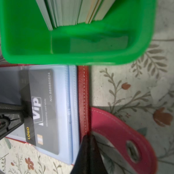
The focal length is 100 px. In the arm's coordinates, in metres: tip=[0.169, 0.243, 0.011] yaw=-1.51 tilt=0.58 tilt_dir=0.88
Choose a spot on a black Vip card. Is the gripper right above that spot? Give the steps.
Black Vip card: at (41, 108)
Where the gripper would land: (90, 138)
Offset right in the image: about -0.053 m
Offset up in the image: about 0.025 m
Image right, in the arm's axes = (cos(yaw), sin(yaw)) = (cos(-1.51), sin(-1.51)) = (0.061, -0.998)
Image up, in the arm's axes = (-sin(yaw), cos(yaw)) = (0.998, 0.061)
Move = offset right * image right + offset up * image up = -0.053 * (0.061, -0.998) + 0.025 * (0.998, 0.061) = (0.022, 0.054) m
Goal = tip + move = (0.169, 0.243) + (0.022, 0.054) = (0.191, 0.297) m
Distance to move = sqrt(0.022^2 + 0.054^2) = 0.058 m
Lined up (within 0.02 m)? 0.058 >= 0.02, so no
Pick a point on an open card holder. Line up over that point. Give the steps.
Open card holder: at (83, 90)
Where the gripper would land: (90, 138)
Offset right in the image: about -0.002 m
Offset up in the image: about 0.046 m
Image right, in the arm's axes = (cos(yaw), sin(yaw)) = (cos(-1.51), sin(-1.51)) = (0.061, -0.998)
Image up, in the arm's axes = (-sin(yaw), cos(yaw)) = (0.998, 0.061)
Move = offset right * image right + offset up * image up = -0.002 * (0.061, -0.998) + 0.046 * (0.998, 0.061) = (0.046, 0.005) m
Goal = tip + move = (0.169, 0.243) + (0.046, 0.005) = (0.215, 0.248) m
Distance to move = sqrt(0.046^2 + 0.005^2) = 0.046 m
Lined up before the move (within 0.02 m)? 0.046 >= 0.02, so no
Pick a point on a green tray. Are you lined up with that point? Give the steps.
Green tray: at (23, 37)
Where the gripper would land: (90, 138)
Offset right in the image: about -0.043 m
Offset up in the image: about 0.087 m
Image right, in the arm's axes = (cos(yaw), sin(yaw)) = (cos(-1.51), sin(-1.51)) = (0.061, -0.998)
Image up, in the arm's axes = (-sin(yaw), cos(yaw)) = (0.998, 0.061)
Move = offset right * image right + offset up * image up = -0.043 * (0.061, -0.998) + 0.087 * (0.998, 0.061) = (0.084, 0.048) m
Goal = tip + move = (0.169, 0.243) + (0.084, 0.048) = (0.253, 0.291) m
Distance to move = sqrt(0.084^2 + 0.048^2) = 0.097 m
Lined up (within 0.02 m)? 0.097 >= 0.02, so no
